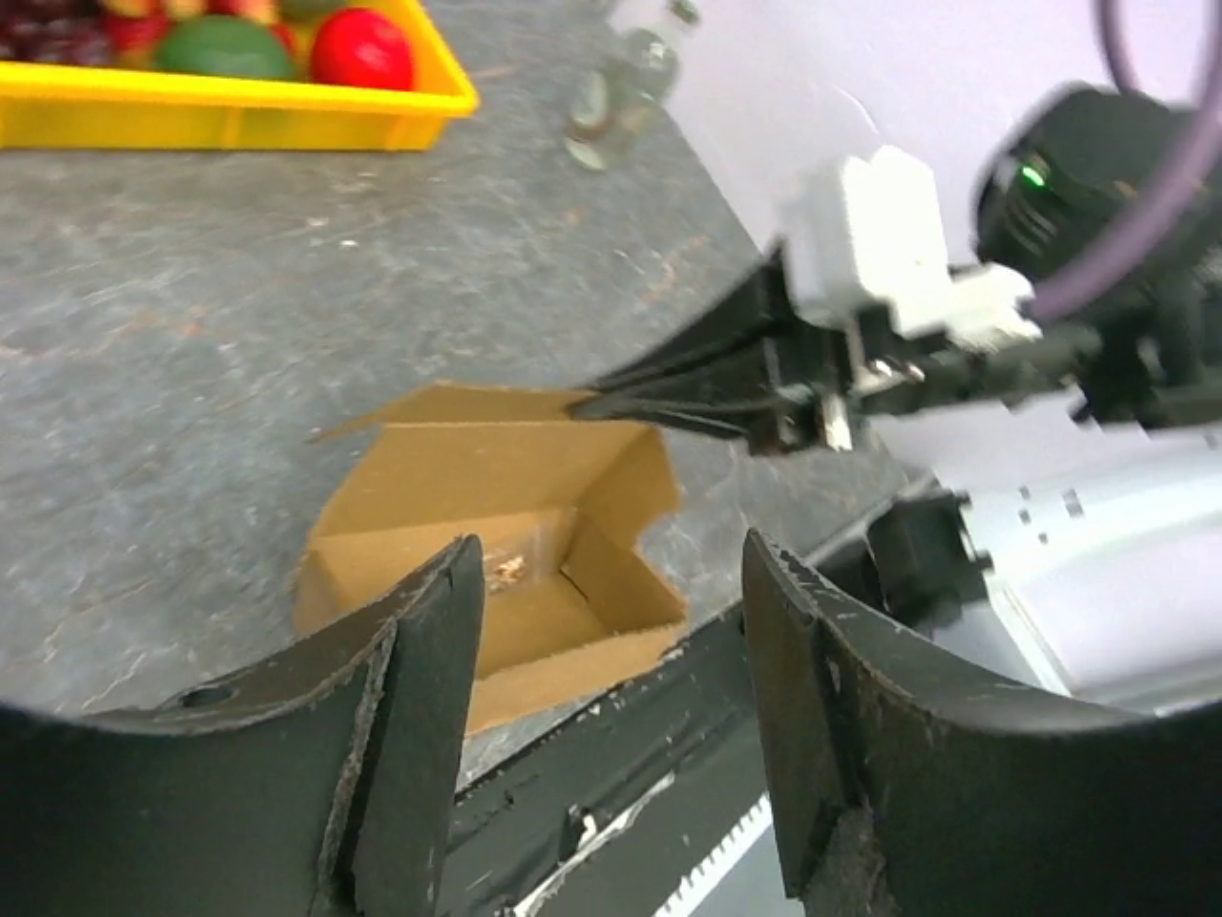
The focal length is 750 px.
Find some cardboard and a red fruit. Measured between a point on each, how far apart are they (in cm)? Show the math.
Cardboard: pixel (558, 495), depth ≈ 43.7 cm
Red fruit: pixel (363, 48), depth ≈ 52.5 cm
Offset across the image ≈ 34.4 cm
Depth offset = 52.5 - 43.7 = 8.8 cm
Total distance = √(offset across the image² + depth offset²) = √(34.4² + 8.8²) = 35.5 cm
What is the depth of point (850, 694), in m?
0.082
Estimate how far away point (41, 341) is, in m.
0.376
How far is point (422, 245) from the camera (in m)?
0.558
